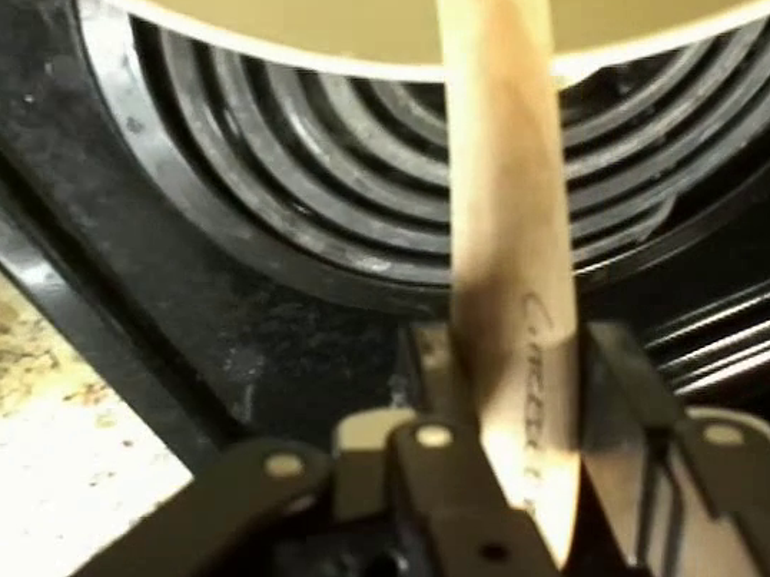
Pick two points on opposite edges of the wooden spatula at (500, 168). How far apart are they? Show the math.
Actual span ≈ 1.7 cm
Edges: (451, 172), (563, 165)
Apparent span = √((563 − 451)² + (172 − 165)²) = 112 px
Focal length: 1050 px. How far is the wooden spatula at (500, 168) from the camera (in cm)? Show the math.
Distance from the camera = focal length × actual span ÷ apparent span = 1050 × 1.7 ÷ 112 = 15.9 cm
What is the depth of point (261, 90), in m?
0.265
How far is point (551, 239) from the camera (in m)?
0.159
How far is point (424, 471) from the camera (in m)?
0.119
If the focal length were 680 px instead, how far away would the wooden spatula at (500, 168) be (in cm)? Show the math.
Distance from the camera = focal length × actual span ÷ apparent span = 680 × 1.7 ÷ 112 = 10.3 cm
